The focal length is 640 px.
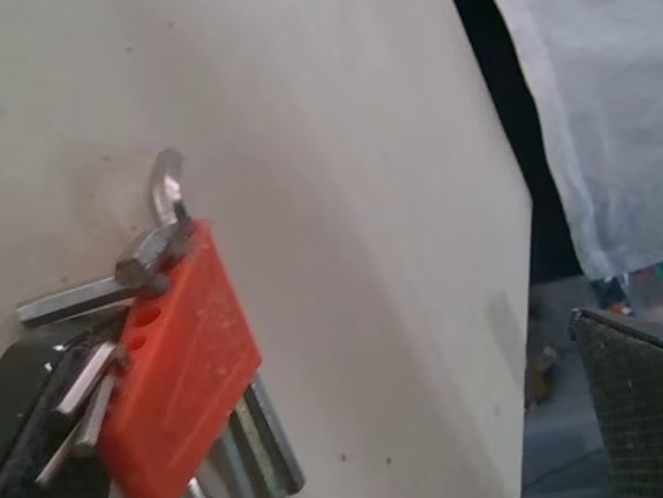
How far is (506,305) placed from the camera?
1.289ft

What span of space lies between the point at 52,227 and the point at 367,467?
9.5 centimetres

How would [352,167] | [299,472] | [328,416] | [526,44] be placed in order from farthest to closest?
1. [526,44]
2. [352,167]
3. [328,416]
4. [299,472]

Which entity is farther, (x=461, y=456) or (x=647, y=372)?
(x=461, y=456)

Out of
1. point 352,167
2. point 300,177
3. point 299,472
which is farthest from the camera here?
point 352,167

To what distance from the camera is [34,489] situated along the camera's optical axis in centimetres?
6.3

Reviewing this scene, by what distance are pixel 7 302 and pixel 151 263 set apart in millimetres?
20

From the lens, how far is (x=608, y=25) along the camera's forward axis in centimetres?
59.9

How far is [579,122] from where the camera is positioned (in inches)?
24.43

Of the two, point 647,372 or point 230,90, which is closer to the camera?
point 647,372

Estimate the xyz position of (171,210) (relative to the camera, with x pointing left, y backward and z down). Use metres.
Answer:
(0.028, -0.110, -0.007)

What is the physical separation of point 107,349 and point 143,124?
0.183 feet

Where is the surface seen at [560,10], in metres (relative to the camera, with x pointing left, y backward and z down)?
(-0.207, -0.607, -0.216)

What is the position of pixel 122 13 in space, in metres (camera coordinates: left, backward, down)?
(0.040, -0.121, -0.044)

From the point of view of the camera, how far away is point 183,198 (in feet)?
0.40

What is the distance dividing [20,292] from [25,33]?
0.138 ft

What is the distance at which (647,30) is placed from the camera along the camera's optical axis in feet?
1.95

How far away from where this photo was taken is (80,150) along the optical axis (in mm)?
103

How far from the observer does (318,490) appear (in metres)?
0.13

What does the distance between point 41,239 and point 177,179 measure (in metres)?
0.03

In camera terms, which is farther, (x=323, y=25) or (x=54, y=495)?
(x=323, y=25)

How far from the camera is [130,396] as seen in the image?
0.233ft

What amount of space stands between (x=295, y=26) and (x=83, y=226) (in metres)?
0.12
